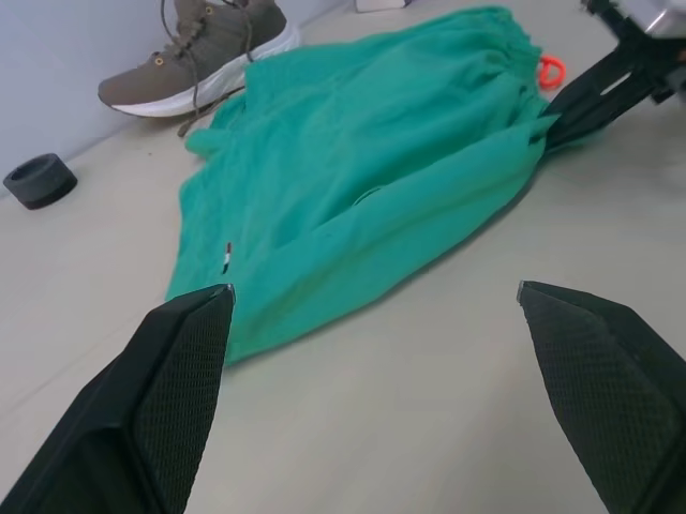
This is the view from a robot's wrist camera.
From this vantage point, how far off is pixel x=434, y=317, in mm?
About 227 mm.
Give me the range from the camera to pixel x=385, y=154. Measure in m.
About 0.272 m.
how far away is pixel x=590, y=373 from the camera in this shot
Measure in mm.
About 75 mm.
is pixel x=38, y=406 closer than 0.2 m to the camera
No.
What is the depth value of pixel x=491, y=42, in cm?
About 35.0 cm.
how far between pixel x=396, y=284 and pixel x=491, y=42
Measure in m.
About 0.239 m.
